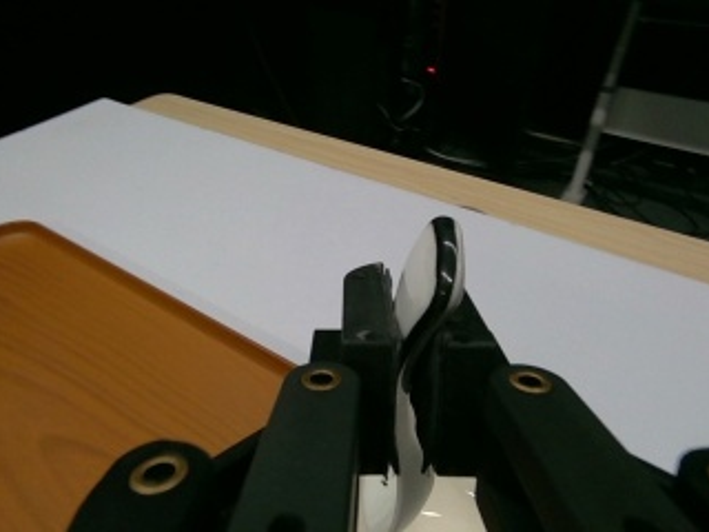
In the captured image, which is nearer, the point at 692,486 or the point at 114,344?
the point at 692,486

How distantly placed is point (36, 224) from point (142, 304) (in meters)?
0.160

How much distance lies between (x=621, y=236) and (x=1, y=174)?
65.5 centimetres

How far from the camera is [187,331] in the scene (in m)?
0.340

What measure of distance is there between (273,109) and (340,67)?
26.3 centimetres

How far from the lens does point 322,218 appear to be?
0.449 m

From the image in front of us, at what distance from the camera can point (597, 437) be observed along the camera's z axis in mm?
58

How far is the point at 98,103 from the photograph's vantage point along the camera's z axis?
0.682 metres

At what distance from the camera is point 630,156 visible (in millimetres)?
1930

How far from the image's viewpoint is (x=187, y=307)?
1.133ft

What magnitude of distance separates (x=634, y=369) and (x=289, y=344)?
0.755 feet

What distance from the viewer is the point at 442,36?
1.713 meters

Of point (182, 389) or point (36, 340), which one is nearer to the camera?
point (182, 389)

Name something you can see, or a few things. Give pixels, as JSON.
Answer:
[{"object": "white spoon", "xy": [430, 291]}]

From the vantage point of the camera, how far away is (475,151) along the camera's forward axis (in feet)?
5.722

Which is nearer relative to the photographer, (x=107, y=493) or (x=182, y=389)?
(x=107, y=493)

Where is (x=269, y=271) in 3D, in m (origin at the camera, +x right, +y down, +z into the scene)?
(-0.070, 0.004, 0.393)

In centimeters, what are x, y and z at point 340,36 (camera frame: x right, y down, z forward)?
(-4.5, -71.5, 149.6)
